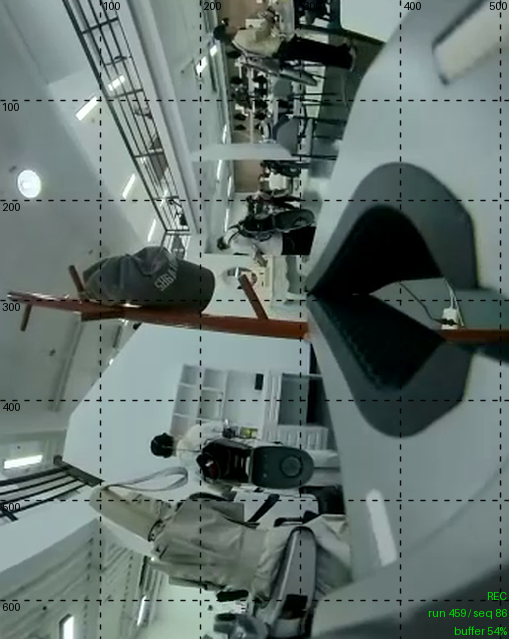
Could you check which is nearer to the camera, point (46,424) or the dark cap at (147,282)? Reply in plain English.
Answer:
The dark cap at (147,282) is nearer the lens.
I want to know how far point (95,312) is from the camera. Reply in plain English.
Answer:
0.36 meters.
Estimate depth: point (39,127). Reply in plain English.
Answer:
Somewhere near 1.94 meters.
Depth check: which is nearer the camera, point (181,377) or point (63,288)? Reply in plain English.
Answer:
It's point (181,377).
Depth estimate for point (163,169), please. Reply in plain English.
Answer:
Close to 3.67 meters.
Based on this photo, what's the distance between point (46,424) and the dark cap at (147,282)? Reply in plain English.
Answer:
About 5.84 meters, straight-line.
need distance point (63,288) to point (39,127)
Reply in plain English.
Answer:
My estimate is 3.50 meters.
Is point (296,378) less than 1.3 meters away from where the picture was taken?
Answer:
nope
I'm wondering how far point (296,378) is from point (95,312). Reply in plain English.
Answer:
Estimated: 2.92 meters.
